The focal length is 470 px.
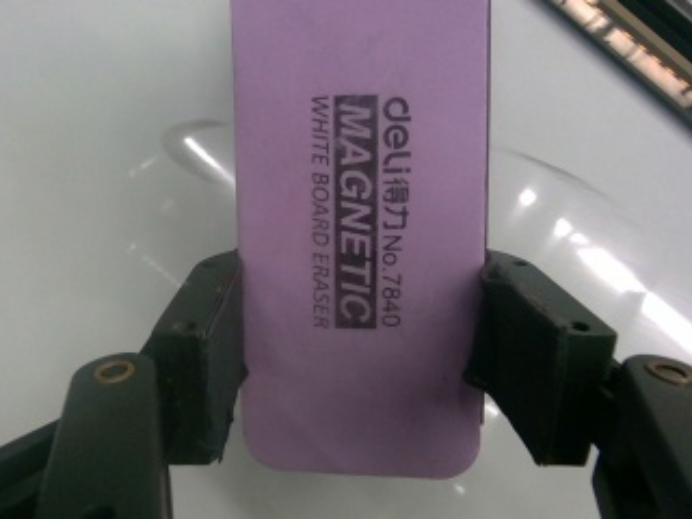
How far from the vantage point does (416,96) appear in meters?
0.088

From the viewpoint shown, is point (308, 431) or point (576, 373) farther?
point (308, 431)

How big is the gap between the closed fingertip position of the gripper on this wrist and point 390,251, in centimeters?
2.3

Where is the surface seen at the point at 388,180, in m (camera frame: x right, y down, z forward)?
(0.008, -0.015, 0.091)

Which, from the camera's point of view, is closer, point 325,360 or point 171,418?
point 171,418

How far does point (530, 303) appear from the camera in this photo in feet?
0.257

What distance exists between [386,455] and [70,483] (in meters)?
0.069

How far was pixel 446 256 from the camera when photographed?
9.3 cm

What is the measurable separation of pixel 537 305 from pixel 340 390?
4.4 cm

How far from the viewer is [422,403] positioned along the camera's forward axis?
0.099 metres

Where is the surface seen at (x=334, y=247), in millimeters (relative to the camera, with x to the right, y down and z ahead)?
(-3, -2, 94)

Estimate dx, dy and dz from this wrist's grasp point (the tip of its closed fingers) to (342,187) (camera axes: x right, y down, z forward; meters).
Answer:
(-0.002, -0.023, -0.021)

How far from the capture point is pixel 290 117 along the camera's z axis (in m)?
0.090

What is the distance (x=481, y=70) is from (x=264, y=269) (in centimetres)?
5.5

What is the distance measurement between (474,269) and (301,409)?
0.152ft

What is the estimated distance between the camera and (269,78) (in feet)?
0.293

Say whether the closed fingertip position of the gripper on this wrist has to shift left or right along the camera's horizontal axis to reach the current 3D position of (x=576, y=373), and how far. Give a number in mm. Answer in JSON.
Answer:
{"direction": "right", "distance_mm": 33}

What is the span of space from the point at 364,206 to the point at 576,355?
4.4 centimetres

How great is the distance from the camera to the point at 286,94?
0.293 feet

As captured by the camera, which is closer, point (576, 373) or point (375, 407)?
point (576, 373)

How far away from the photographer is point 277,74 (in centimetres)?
8.9

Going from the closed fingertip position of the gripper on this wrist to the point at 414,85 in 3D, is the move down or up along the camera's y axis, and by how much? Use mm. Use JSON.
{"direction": "up", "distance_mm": 41}

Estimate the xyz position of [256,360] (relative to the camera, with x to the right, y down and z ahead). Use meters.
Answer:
(-0.019, 0.021, 0.096)

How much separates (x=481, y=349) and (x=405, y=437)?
2.5 centimetres

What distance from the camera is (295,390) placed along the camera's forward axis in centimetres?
9.9
